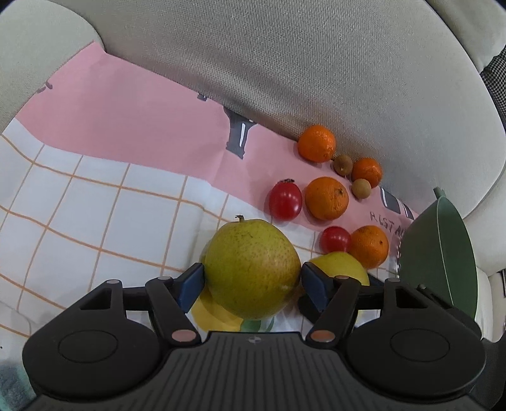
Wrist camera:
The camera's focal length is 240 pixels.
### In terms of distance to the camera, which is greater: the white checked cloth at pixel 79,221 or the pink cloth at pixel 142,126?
The pink cloth

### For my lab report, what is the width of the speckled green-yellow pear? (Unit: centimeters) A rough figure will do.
6 centimetres

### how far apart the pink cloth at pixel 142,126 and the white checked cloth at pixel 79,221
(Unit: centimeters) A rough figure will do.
9 centimetres

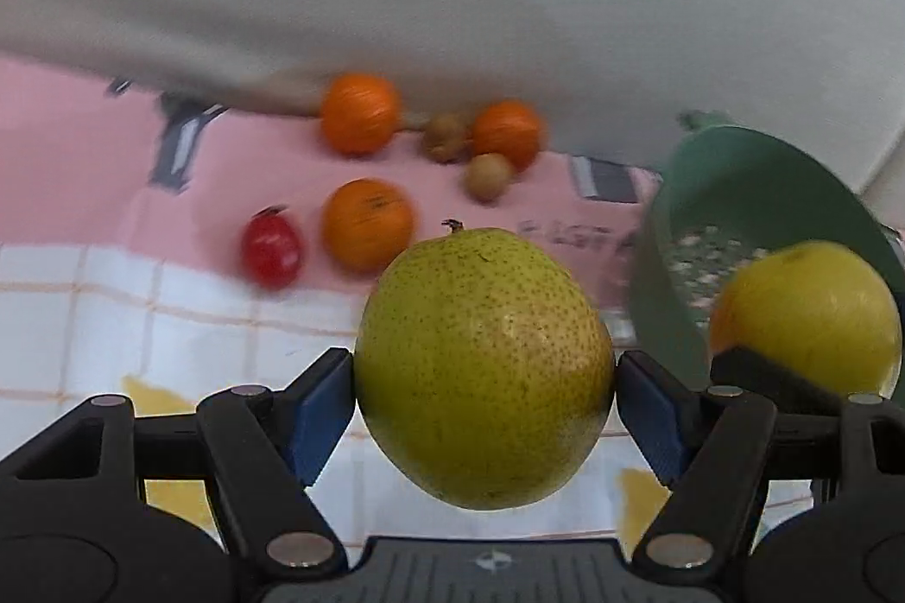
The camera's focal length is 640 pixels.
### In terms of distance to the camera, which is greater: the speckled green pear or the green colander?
The green colander

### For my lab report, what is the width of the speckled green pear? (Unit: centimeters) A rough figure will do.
6 centimetres

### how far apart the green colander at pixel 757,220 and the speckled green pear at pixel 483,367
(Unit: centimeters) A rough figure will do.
32 centimetres

